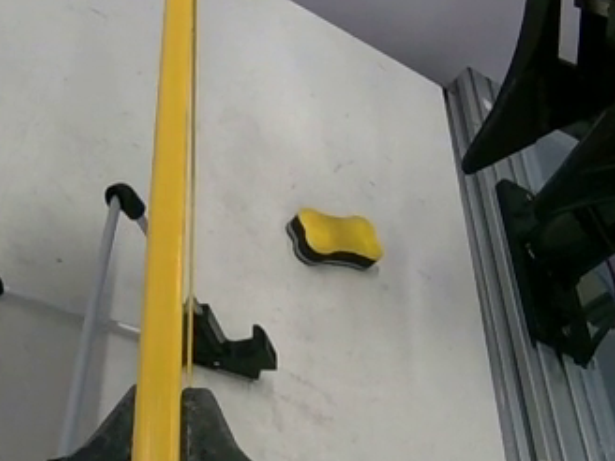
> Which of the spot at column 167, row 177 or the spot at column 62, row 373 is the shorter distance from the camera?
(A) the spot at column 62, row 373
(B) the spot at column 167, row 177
(B)
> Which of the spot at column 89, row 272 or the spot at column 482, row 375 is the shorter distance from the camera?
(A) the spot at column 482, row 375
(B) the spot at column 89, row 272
(B)
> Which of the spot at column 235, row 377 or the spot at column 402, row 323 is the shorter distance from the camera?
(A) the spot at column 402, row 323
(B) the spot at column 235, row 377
(B)
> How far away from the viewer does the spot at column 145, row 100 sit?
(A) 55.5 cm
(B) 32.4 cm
(A)
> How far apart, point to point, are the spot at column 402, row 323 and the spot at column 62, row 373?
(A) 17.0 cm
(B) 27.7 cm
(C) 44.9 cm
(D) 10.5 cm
(B)
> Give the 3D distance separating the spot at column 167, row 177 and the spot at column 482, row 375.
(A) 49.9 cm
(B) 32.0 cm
(A)
